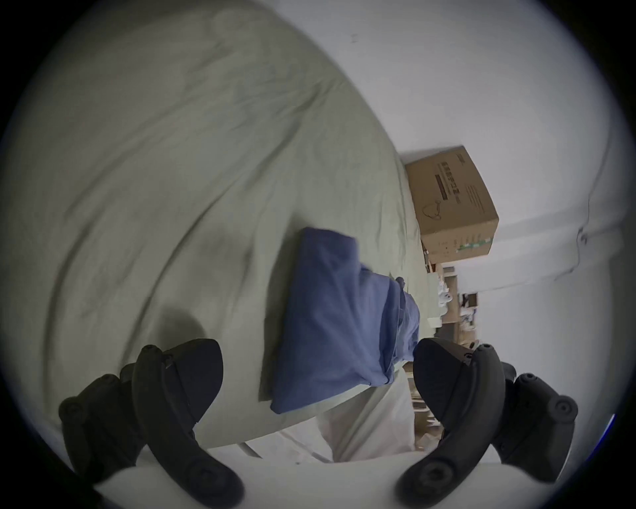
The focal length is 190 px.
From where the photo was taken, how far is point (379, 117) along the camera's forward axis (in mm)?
854

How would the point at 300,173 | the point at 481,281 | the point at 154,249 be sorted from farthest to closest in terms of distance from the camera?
the point at 481,281
the point at 300,173
the point at 154,249

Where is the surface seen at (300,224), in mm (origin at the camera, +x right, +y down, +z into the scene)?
(-17, -30, 179)

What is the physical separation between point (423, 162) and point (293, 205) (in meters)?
1.368

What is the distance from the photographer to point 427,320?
2.792 feet

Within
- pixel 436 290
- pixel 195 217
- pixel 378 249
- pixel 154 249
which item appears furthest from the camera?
pixel 436 290

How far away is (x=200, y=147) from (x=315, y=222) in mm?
132

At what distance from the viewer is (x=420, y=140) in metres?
0.949

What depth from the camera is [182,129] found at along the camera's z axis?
90 millimetres

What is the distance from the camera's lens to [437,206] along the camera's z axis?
0.969m

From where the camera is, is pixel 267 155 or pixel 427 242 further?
pixel 427 242

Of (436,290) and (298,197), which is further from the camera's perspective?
(436,290)

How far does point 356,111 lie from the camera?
1.359ft

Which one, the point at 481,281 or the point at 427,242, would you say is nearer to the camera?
the point at 427,242

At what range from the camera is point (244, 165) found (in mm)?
134

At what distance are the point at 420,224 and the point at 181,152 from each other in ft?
3.788

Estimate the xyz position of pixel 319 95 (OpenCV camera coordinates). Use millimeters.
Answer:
(3, -290, 261)

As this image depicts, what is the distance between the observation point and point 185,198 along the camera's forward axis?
9.6cm

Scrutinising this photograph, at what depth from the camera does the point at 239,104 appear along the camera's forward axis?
0.431ft

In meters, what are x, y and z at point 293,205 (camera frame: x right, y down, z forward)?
(-0.024, -0.048, 0.175)

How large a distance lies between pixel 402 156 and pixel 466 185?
47.7 centimetres

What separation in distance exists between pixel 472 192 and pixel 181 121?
1.301m

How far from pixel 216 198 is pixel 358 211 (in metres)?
0.225
